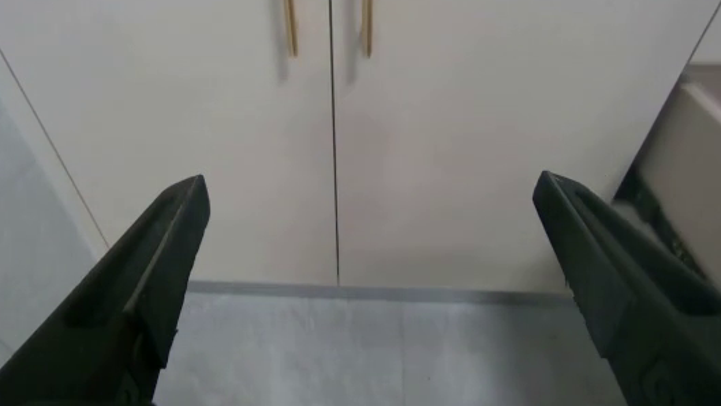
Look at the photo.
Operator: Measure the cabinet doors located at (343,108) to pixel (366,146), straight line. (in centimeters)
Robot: about 7 cm
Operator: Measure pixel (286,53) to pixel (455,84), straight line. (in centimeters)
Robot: about 21 cm
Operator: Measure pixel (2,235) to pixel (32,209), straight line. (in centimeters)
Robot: about 6 cm
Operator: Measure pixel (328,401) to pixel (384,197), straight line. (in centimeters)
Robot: about 40 cm
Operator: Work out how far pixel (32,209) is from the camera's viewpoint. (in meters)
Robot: about 0.65 m
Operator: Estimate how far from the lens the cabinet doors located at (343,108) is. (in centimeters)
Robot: about 58 cm
